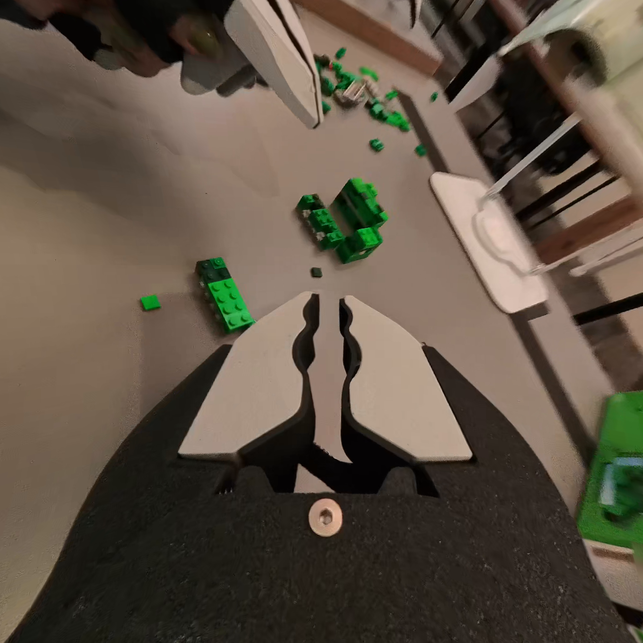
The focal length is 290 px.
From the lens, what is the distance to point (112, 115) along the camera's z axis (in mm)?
205

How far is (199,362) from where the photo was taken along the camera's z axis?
17.1 cm

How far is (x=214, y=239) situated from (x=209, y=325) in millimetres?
67

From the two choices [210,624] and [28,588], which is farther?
[28,588]

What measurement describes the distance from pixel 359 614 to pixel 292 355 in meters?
0.06

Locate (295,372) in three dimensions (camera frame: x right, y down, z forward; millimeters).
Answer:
(-7, 15, 84)

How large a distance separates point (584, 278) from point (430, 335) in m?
3.43

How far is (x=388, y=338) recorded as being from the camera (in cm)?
9.7

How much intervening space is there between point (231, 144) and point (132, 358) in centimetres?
19.6

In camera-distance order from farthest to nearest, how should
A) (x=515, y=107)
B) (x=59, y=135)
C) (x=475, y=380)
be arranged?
1. (x=515, y=107)
2. (x=475, y=380)
3. (x=59, y=135)

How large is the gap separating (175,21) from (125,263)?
0.12 meters

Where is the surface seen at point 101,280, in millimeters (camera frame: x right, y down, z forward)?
(-123, -23, 163)

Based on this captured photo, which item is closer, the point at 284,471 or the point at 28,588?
the point at 28,588

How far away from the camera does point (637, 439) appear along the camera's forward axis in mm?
316

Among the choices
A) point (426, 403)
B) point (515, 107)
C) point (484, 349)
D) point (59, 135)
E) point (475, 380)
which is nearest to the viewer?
point (426, 403)

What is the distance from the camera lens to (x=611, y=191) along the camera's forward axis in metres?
2.62

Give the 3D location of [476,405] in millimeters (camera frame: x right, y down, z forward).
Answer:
(40, 22, 74)

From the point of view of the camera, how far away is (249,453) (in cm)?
6.4

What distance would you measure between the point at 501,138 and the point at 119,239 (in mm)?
4039

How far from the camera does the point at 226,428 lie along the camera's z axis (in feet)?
0.23

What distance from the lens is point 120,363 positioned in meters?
0.15

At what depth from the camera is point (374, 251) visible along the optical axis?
11.31 inches

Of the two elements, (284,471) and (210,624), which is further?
(284,471)
